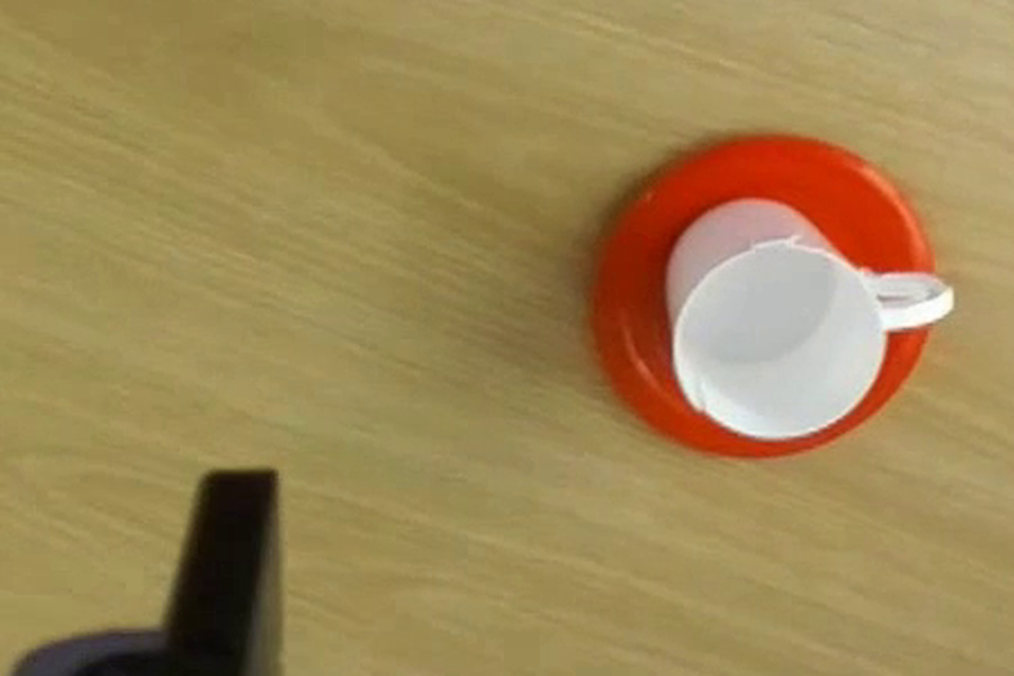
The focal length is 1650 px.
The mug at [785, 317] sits 58.7 cm from the camera.
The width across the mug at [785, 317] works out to 8.3 cm.
